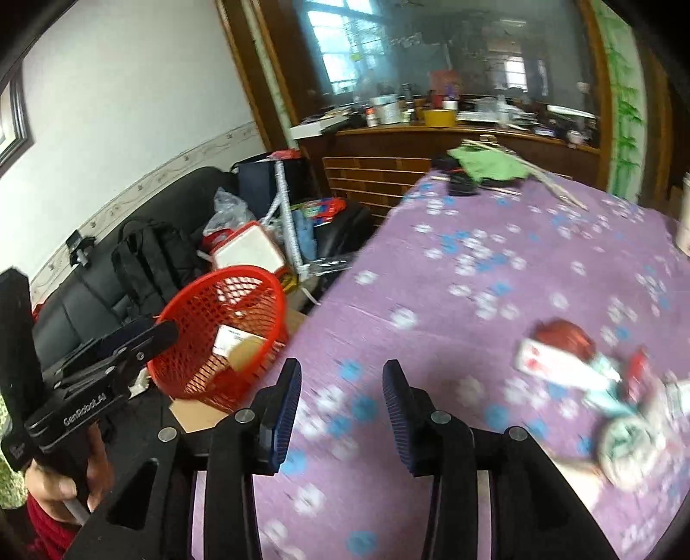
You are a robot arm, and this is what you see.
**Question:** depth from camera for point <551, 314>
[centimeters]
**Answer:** 22.5 centimeters

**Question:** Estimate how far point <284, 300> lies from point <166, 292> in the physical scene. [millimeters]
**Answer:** 637 millimeters

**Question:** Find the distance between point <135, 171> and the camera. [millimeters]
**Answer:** 889 millimeters

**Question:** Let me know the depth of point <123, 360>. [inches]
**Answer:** 4.7 inches

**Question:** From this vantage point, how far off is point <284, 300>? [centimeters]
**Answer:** 29.8 centimeters

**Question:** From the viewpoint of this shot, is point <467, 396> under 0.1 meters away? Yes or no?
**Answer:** No

